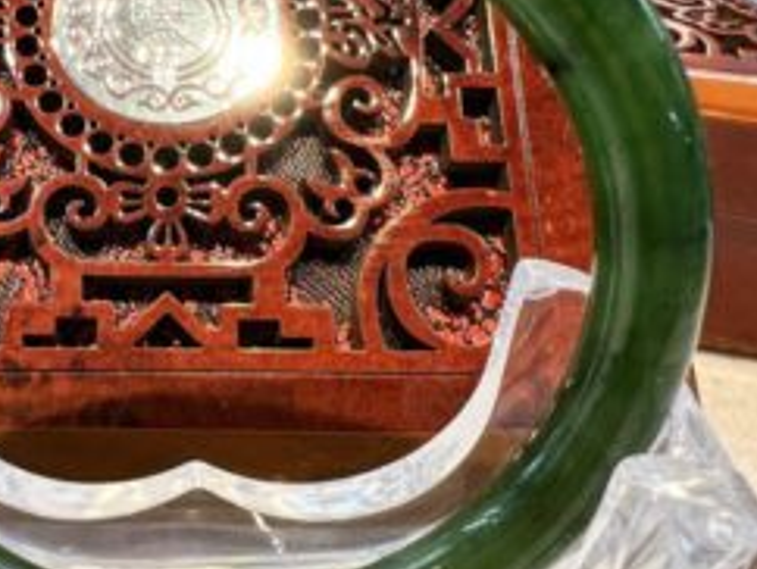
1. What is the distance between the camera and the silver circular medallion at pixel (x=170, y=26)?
Along the camera's viewing axis, the silver circular medallion at pixel (x=170, y=26) is 215mm out.
